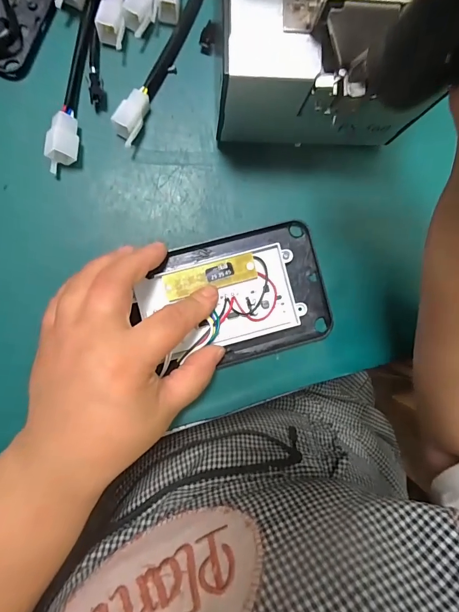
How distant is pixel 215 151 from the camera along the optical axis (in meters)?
0.26

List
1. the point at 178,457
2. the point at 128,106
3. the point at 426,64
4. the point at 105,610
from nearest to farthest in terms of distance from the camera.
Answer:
the point at 426,64, the point at 105,610, the point at 128,106, the point at 178,457

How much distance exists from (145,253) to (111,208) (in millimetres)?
53

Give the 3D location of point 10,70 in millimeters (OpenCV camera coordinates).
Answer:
(-150, -161, 247)

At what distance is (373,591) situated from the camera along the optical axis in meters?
0.17

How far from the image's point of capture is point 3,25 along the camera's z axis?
236 mm

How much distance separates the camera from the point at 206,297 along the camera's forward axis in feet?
0.80

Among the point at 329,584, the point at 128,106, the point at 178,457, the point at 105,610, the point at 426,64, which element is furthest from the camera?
the point at 178,457

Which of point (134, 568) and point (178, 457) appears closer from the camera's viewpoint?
point (134, 568)

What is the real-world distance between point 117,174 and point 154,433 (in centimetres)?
17.9

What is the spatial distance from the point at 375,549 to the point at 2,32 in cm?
38.3

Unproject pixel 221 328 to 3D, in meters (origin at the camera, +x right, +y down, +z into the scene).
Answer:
(-0.006, 0.016, 0.254)

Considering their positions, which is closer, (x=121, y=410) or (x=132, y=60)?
(x=121, y=410)

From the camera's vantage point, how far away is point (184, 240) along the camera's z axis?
10.28 inches

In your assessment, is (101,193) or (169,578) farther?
(101,193)

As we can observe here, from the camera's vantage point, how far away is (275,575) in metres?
0.19

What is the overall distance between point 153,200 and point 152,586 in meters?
0.24

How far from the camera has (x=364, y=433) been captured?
0.42m

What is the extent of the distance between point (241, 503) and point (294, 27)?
0.28 meters

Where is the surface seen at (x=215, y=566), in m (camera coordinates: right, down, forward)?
(-0.008, 0.145, 0.201)

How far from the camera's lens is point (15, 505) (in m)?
0.20

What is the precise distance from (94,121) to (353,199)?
19.4 cm

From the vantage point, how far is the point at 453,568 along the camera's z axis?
0.17m
